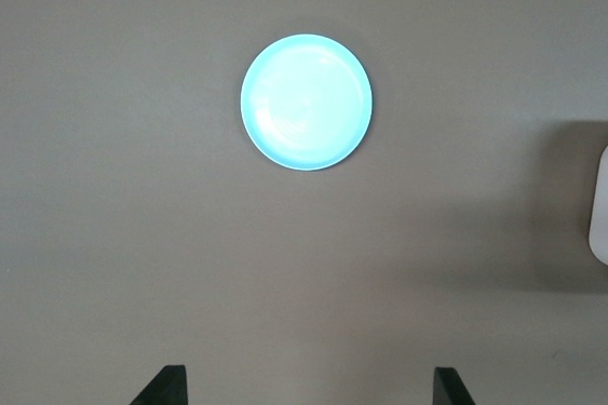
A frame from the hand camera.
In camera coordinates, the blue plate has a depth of 0.598 meters.
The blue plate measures 0.188 meters across.
